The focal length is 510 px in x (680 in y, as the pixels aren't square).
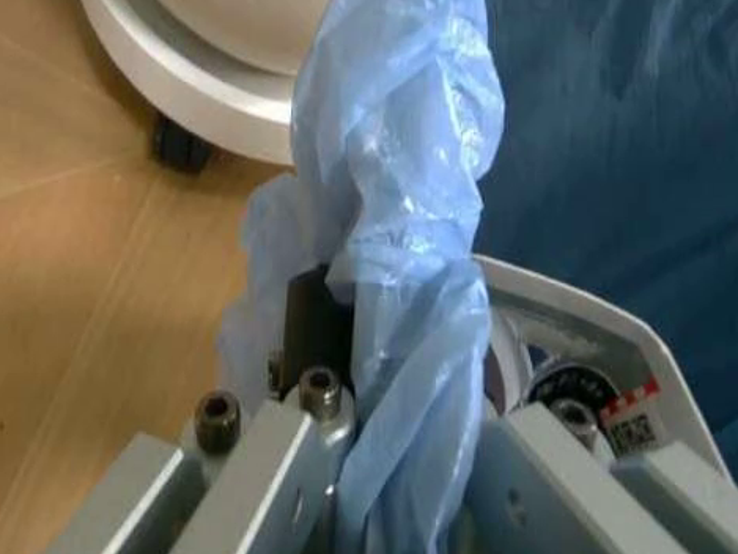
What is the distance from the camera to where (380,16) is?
10.7 cm

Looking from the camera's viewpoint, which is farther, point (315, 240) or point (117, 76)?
point (117, 76)

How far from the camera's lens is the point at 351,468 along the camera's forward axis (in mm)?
91

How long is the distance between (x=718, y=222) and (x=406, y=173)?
0.549 feet

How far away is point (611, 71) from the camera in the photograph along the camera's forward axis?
200mm

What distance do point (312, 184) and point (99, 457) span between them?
1.136 ft

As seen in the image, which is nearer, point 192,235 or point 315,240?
point 315,240

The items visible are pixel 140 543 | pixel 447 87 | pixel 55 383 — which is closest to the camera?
pixel 140 543

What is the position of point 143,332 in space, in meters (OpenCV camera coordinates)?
(-0.190, 0.035, 0.412)

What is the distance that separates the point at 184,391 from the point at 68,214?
15.7 cm

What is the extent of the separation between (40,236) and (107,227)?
0.179 feet

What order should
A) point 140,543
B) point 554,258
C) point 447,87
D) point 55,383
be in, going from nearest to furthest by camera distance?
1. point 140,543
2. point 447,87
3. point 554,258
4. point 55,383

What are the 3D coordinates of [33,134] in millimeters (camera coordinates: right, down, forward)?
(-304, -97, 429)

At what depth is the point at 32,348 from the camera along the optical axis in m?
0.38

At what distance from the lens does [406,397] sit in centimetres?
9.2

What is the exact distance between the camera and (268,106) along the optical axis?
0.39m

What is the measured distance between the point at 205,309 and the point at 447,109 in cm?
37.1

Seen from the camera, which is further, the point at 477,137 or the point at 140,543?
the point at 477,137

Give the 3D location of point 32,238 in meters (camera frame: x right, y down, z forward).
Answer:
(-0.286, -0.024, 0.403)

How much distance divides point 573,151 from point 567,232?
2.9 cm

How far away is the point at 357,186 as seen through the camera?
4.06 inches

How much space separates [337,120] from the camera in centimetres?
10.4

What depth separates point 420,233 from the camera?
101 mm
